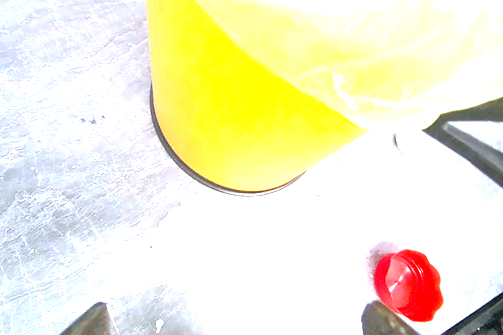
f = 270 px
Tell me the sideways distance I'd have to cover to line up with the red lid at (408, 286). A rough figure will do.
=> 214 millimetres to the right.
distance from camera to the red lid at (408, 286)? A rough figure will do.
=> 334 millimetres.
